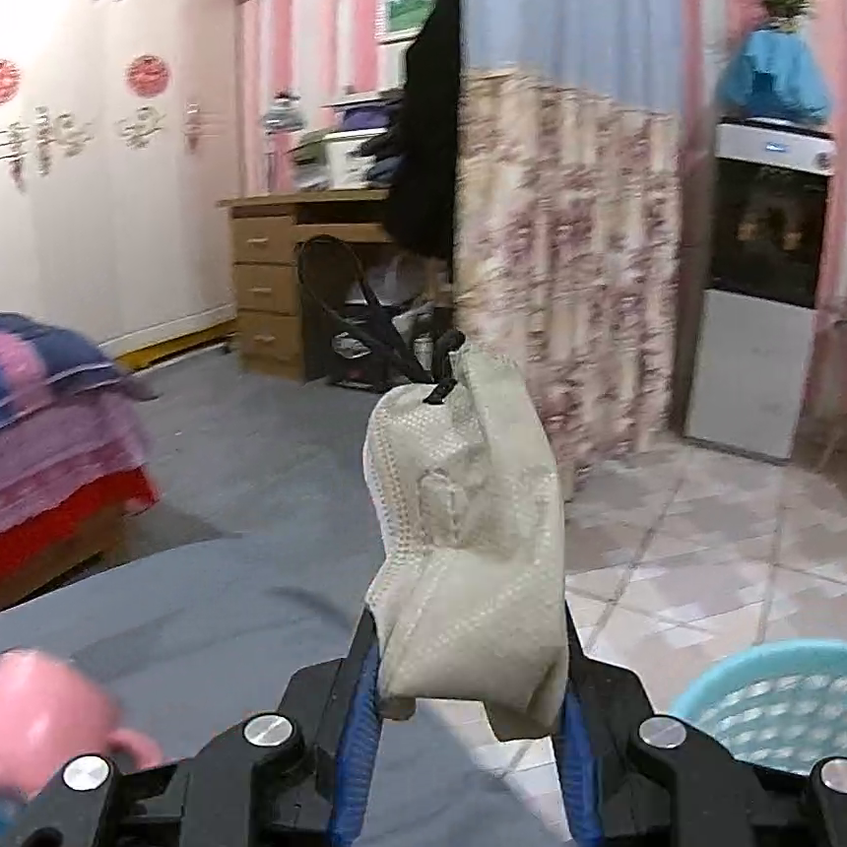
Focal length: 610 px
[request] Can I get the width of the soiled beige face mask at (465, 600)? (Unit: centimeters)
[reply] roughly 3.2cm
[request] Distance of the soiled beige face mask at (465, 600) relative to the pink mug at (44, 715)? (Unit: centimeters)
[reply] Close to 26.4cm.
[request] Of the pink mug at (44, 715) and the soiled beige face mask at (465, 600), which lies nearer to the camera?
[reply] Going with the soiled beige face mask.
